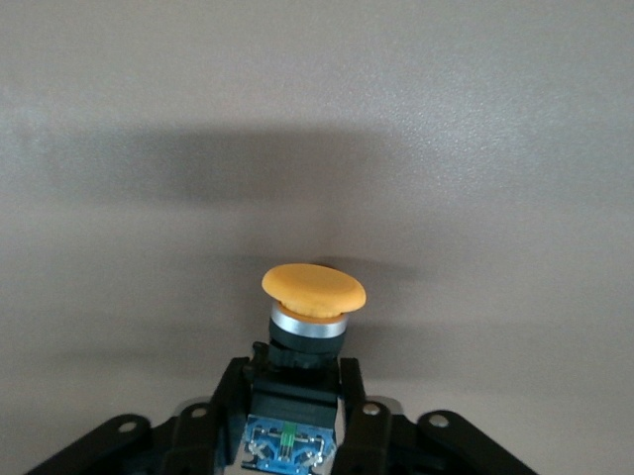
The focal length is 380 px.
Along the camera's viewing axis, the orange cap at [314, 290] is 0.14 m out.
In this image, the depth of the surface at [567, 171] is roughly 0.15 m.
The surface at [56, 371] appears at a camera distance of 0.19 m.
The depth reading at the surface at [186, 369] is 0.18 m.
